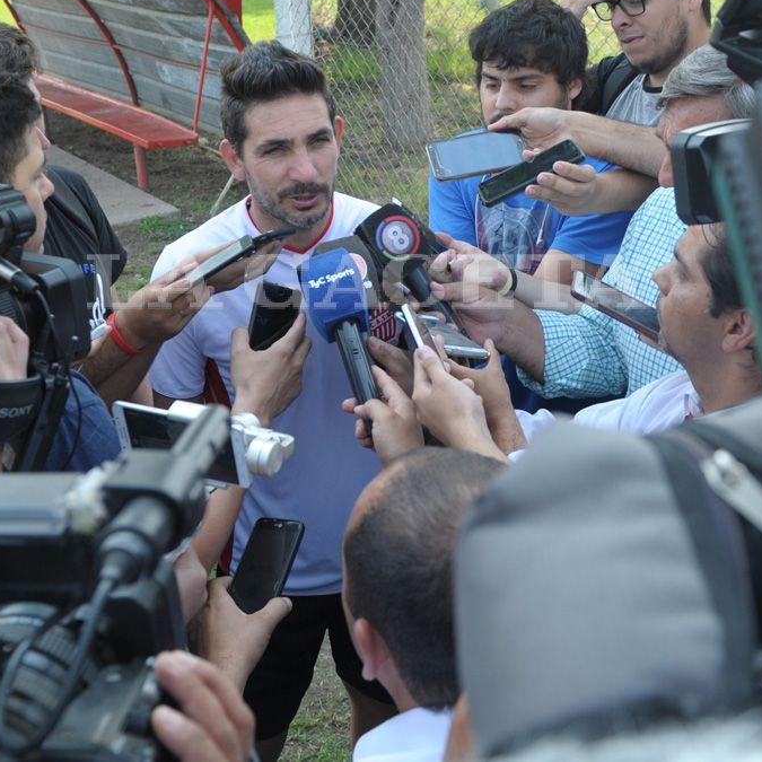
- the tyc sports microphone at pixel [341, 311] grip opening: 0.3 feet
